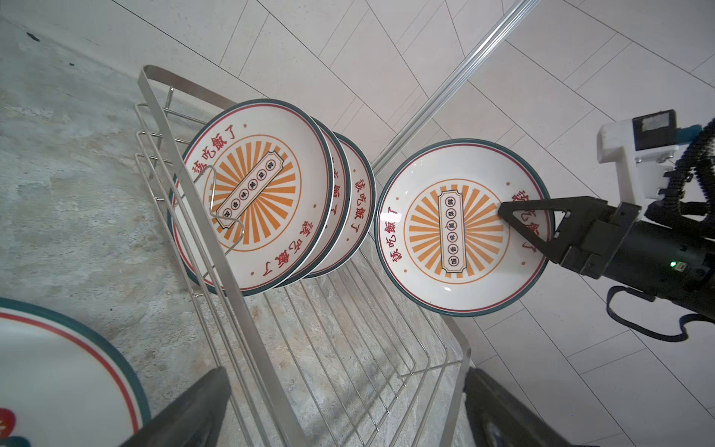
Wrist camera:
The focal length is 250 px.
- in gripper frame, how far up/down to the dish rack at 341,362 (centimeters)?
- Down: 19 cm.
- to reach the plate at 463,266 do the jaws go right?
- Yep.
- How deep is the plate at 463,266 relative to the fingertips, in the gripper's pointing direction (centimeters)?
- 20 cm.
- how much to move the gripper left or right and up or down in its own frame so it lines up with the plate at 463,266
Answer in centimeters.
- Right: 15 cm, down: 8 cm.
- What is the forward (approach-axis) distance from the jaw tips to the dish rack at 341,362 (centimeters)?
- 16 cm.
